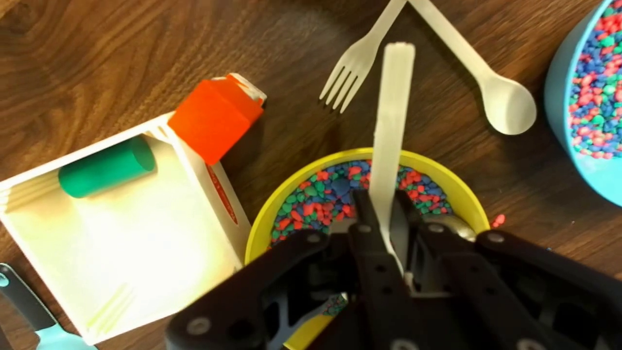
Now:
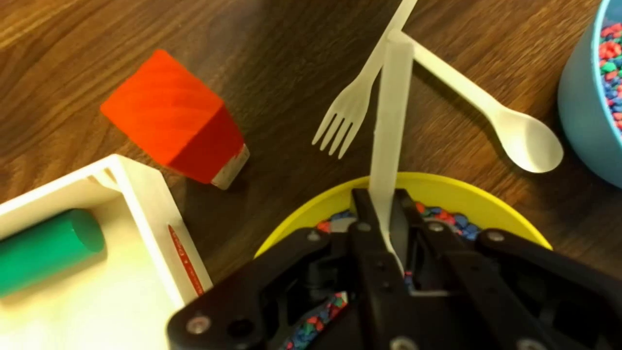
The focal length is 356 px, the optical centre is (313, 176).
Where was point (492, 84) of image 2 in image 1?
[493, 45]
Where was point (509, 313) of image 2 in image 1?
on the gripper
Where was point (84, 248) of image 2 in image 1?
[141, 168]
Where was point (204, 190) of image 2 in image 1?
hidden
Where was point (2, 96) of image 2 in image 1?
[53, 27]
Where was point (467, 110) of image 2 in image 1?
[462, 72]
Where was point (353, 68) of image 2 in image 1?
[365, 20]
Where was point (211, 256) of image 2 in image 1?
[233, 175]
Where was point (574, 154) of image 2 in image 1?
[545, 119]
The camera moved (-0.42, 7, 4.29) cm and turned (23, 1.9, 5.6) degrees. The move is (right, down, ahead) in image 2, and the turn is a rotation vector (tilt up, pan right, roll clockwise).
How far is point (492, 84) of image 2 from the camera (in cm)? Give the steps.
Match in image 1: (493, 45)
Lens distortion: small
With the camera's turn undone = (493, 45) rotated by (-23, -1.9, -5.6) degrees = (461, 179)
Parallax in y = 179 - 84 = 95 px
Pixels from centre = 179 - 176 = 3 px
Depth = (focal length * move down - pixels from centre * move ahead) / parallax = (356 * 7 - 3 * 4.29) / 95 = (2492 - 12.87) / 95 = 2479.13 / 95 = 26.1 cm
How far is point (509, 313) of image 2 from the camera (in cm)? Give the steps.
Match in image 1: it moves with the camera, so can't triangulate
Depth ~ 7.8 cm
